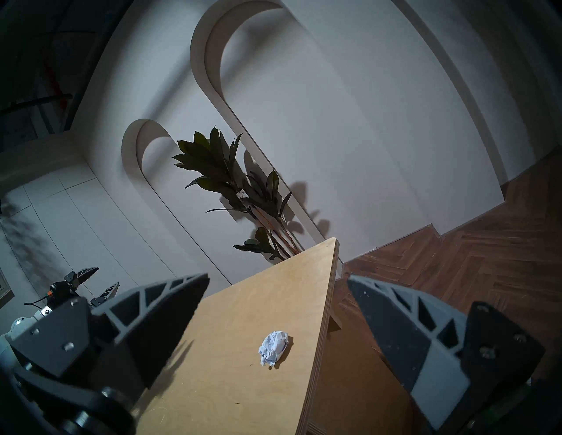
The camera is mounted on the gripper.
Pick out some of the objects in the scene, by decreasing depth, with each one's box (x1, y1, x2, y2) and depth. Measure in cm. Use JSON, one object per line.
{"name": "green potted plant", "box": [173, 127, 302, 261], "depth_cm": 138.3}
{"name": "crumpled white paper ball", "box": [258, 331, 288, 366], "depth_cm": 30.4}

